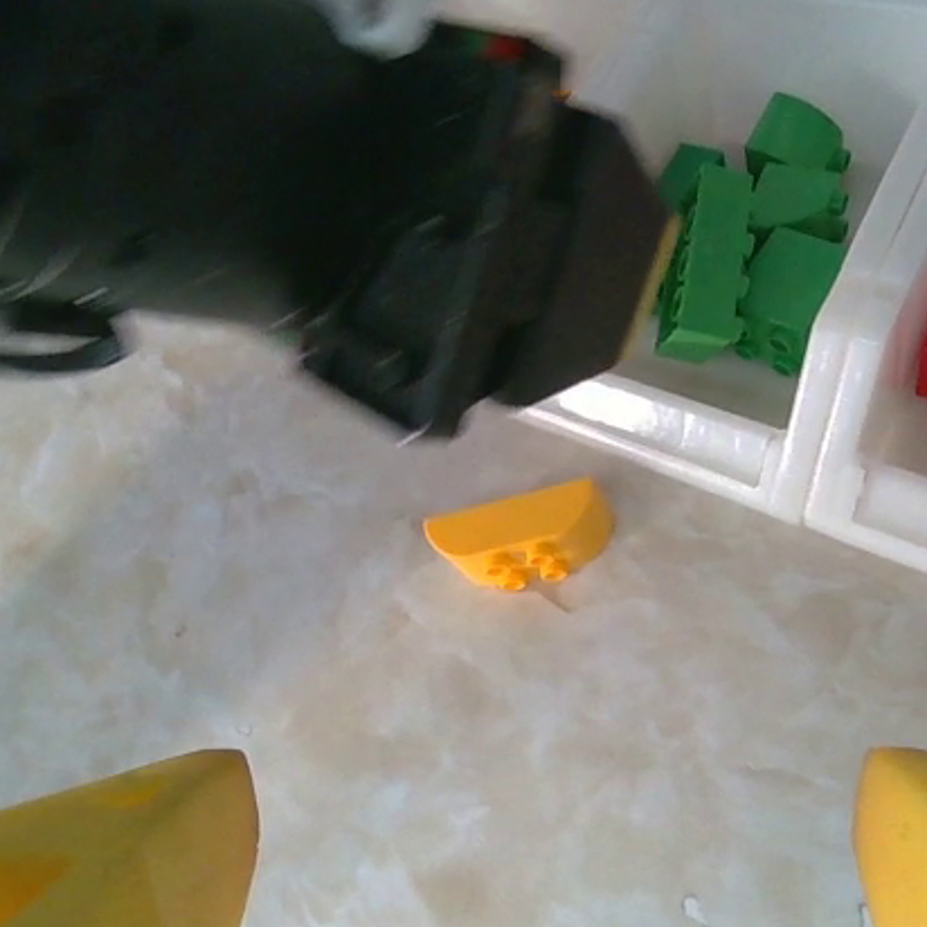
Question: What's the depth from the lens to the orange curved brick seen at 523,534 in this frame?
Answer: 0.306 m.

